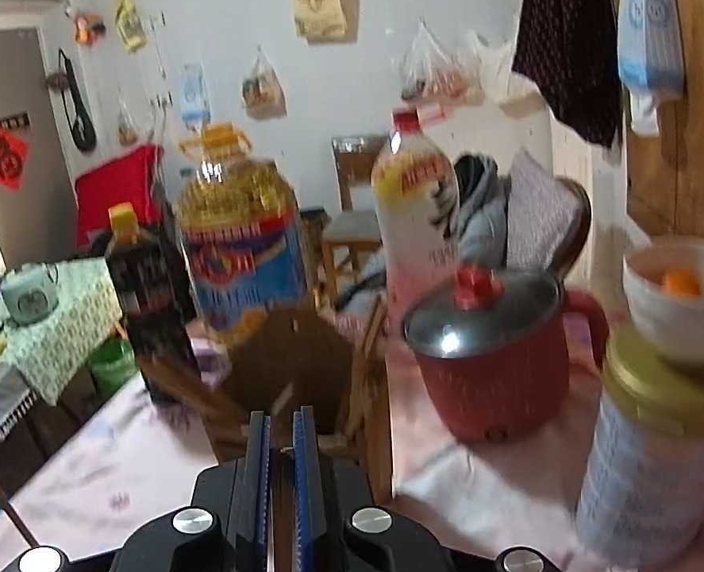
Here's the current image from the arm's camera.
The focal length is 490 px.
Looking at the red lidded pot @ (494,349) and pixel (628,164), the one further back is pixel (628,164).
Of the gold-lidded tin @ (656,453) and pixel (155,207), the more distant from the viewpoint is pixel (155,207).
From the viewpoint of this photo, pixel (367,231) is 2420 millimetres away.
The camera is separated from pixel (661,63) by 661 millimetres.
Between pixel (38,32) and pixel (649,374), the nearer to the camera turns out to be pixel (649,374).
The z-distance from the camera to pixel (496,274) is 508 millimetres.
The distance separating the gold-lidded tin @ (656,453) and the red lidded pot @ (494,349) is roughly 172 millimetres.
